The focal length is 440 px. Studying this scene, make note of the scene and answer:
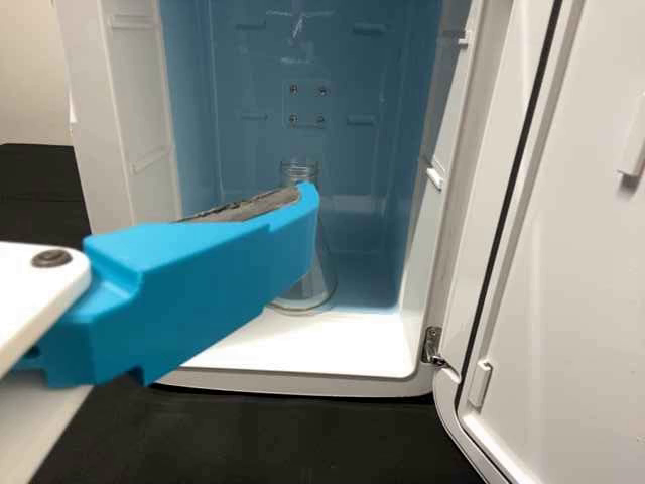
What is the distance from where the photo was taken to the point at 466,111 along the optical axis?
0.264 m

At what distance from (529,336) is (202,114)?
337 mm

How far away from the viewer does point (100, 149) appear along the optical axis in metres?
0.293

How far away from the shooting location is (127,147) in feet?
0.979

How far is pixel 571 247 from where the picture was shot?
0.222 metres

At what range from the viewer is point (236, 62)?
432mm

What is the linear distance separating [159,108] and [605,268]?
0.310 m

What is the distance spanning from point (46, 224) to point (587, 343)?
64.8 cm

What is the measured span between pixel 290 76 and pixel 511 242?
0.941 ft

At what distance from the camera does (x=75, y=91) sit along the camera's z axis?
278 millimetres

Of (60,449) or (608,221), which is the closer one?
(608,221)

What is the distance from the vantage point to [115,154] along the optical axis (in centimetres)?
29.5

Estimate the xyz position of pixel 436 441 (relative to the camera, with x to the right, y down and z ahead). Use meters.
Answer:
(0.089, 0.149, 0.333)

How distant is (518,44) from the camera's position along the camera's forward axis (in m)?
0.234

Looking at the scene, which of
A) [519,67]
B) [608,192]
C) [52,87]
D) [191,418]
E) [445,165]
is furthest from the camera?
[52,87]

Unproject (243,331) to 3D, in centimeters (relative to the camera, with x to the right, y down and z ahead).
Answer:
(-6.8, 8.0, 39.9)

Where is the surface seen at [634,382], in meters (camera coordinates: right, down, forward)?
(0.142, 0.063, 0.200)

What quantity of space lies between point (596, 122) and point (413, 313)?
0.662 ft

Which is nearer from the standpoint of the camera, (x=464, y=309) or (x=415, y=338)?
(x=464, y=309)

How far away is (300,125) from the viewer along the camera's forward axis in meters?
0.463

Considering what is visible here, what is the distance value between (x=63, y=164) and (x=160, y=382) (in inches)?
25.36

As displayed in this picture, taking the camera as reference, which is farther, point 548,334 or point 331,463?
point 331,463

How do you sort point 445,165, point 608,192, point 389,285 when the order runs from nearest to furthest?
point 608,192 → point 445,165 → point 389,285
